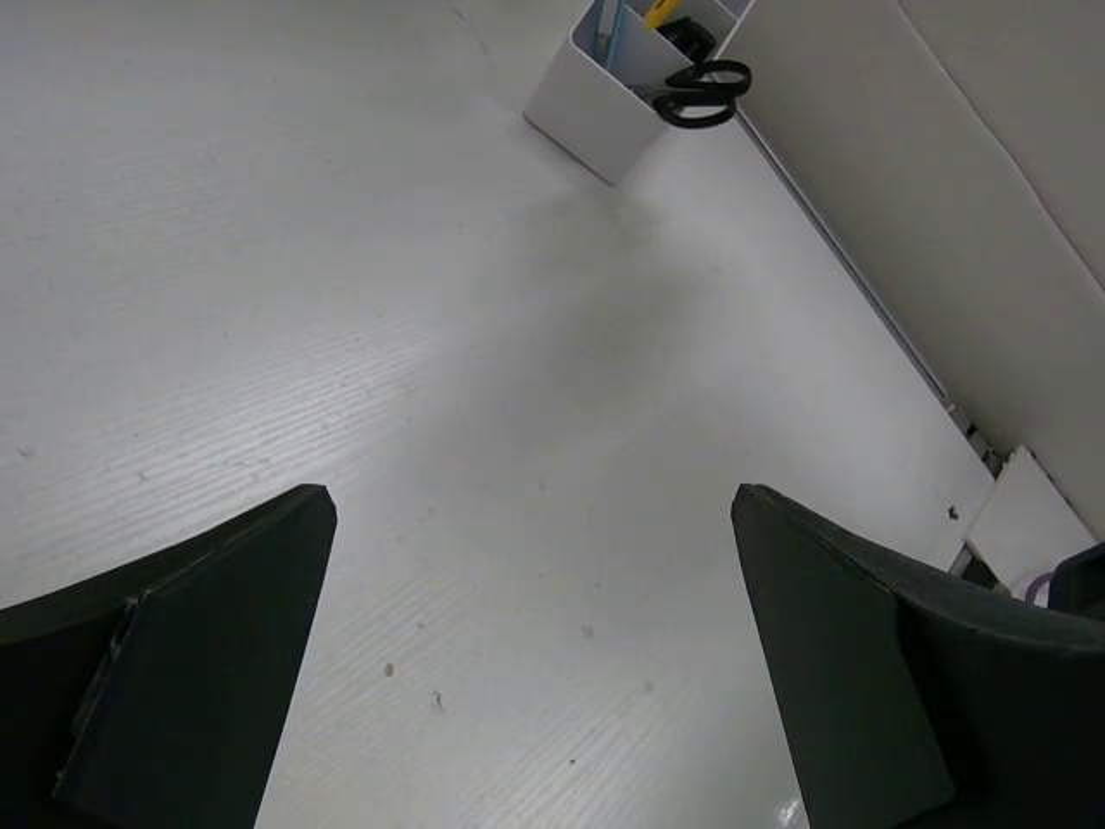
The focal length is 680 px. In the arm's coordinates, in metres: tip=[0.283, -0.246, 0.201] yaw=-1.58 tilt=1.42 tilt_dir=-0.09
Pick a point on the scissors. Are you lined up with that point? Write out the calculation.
Scissors: at (693, 87)
Spot straight below the gripper: (340, 649)
Offset right in the picture ≈ 0.163 m
Offset up in the picture ≈ 0.370 m
Picture right, in the arm's axes = (cos(yaw), sin(yaw)) = (cos(-1.58), sin(-1.58)) = (-0.009, -1.000)
Picture up, in the arm's axes = (-sin(yaw), cos(yaw)) = (1.000, -0.009)
Move = offset right * picture right + offset up * picture up = 0.163 * (-0.009, -1.000) + 0.370 * (1.000, -0.009) = (0.369, -0.166) m
Target = tip + move = (0.283, -0.246) + (0.369, -0.166) = (0.652, -0.412) m
Length of the move = sqrt(0.369^2 + (-0.166)^2) = 0.405 m
Lined up (within 0.02 m)? 0.405 >= 0.02, so no
